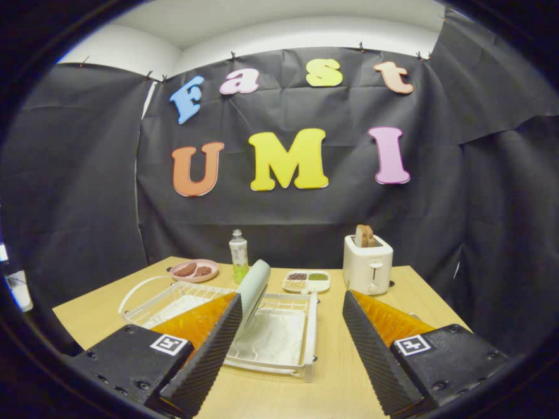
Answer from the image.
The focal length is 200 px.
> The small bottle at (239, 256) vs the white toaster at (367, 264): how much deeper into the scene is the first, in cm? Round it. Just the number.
14
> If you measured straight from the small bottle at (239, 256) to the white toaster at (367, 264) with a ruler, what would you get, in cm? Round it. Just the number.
40
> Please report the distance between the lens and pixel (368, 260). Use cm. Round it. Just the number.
50
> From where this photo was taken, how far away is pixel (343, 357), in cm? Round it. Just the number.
25
